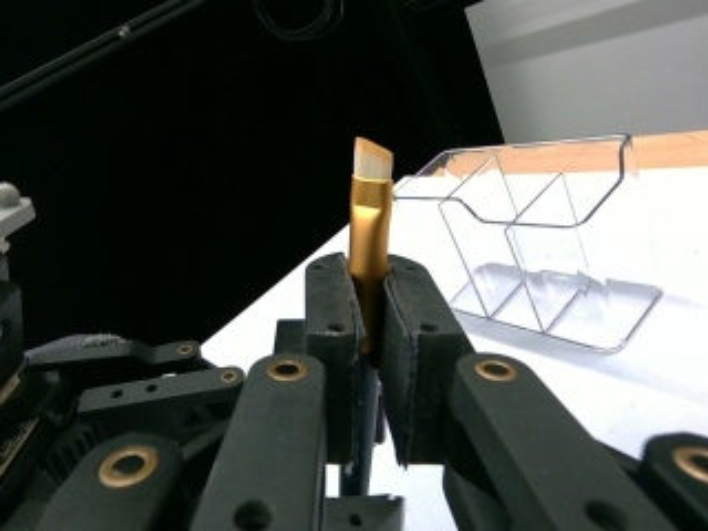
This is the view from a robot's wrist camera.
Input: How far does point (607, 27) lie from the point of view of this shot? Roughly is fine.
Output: ~128 cm
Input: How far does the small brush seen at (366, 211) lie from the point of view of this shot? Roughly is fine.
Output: ~10 cm
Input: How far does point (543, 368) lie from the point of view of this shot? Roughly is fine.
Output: ~28 cm
